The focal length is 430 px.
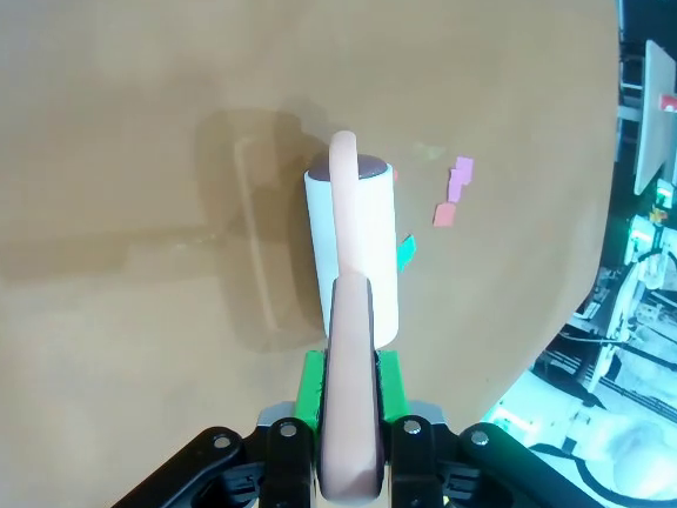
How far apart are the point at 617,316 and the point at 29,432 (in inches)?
80.92

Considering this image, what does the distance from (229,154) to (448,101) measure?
0.175 metres

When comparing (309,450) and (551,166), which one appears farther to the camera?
(551,166)

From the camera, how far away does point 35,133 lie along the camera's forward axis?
13.1 centimetres

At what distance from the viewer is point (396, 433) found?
9.5 centimetres

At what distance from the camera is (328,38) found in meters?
0.209

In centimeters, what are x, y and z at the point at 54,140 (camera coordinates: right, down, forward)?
(-11.1, -4.5, 13.7)

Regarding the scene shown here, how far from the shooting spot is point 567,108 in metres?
0.451

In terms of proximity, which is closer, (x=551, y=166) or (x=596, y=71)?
(x=551, y=166)

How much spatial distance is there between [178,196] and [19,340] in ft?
0.317

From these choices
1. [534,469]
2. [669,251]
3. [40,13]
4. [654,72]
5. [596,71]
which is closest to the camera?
[534,469]

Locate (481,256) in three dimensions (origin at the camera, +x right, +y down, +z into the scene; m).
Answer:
(0.133, 0.002, 0.382)

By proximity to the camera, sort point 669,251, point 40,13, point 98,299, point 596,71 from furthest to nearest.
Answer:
point 669,251 > point 596,71 > point 98,299 > point 40,13

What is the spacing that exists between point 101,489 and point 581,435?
801 millimetres

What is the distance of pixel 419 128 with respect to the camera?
27.6 cm

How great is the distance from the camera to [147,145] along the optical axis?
6.49 inches

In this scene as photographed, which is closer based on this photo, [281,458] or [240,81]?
[281,458]

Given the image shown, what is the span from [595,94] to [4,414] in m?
0.729

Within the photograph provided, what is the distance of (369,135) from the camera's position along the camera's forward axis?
0.815 feet

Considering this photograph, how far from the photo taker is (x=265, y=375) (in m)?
0.244

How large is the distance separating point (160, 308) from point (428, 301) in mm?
218

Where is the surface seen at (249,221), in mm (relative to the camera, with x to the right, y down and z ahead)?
(-44, -16, 210)

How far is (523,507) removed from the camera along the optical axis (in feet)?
0.252
